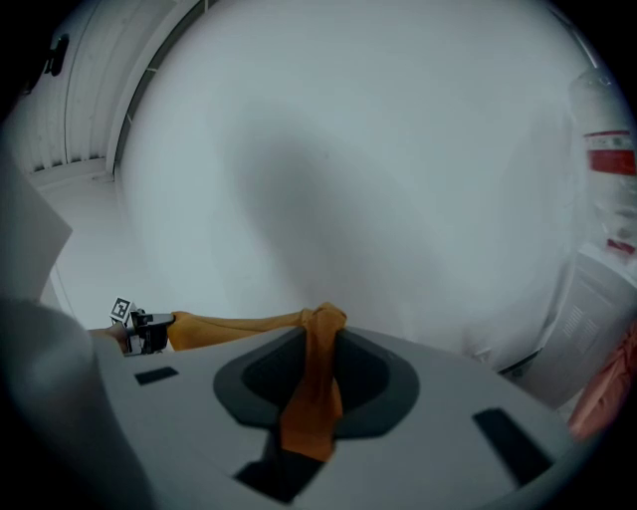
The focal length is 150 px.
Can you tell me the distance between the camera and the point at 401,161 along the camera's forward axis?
10.85 inches

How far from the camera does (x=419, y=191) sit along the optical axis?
28.6 cm

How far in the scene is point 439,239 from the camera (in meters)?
0.306

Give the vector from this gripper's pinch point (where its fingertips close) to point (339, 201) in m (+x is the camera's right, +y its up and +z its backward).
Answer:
(0.056, 0.176, -0.240)

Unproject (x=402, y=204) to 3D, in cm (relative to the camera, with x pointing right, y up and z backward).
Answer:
(18.9, 11.0, -30.7)

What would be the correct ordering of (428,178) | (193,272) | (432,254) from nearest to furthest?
(428,178)
(432,254)
(193,272)

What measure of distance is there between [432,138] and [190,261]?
1.013m

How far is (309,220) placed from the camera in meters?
0.385

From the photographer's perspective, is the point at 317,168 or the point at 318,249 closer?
the point at 317,168

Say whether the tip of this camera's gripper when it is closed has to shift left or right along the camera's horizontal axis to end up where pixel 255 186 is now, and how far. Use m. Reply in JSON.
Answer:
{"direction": "left", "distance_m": 0.177}

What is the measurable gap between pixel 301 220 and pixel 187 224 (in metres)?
0.560

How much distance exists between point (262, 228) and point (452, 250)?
1.719ft

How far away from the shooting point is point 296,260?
438mm

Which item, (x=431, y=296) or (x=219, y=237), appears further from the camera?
(x=219, y=237)

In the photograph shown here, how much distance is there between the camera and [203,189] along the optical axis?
1.484 feet

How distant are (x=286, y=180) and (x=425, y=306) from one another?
1.719 ft

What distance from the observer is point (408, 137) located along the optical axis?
0.252 m

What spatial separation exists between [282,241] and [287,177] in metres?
0.177

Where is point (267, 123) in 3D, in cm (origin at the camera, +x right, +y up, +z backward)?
(-14.0, 35.1, -31.9)

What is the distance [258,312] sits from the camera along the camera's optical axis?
582 mm

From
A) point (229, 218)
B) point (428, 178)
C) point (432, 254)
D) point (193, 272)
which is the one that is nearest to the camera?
point (428, 178)

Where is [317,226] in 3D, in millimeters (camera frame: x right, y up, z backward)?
(-6, 69, -384)

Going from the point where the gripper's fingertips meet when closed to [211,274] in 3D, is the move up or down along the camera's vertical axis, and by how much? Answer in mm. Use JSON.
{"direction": "down", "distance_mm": 43}

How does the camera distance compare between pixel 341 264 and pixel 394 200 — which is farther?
pixel 341 264

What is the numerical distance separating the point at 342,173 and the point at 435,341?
60.9 cm

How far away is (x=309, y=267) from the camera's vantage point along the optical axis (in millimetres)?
435

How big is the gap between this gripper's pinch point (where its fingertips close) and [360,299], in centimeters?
35.3
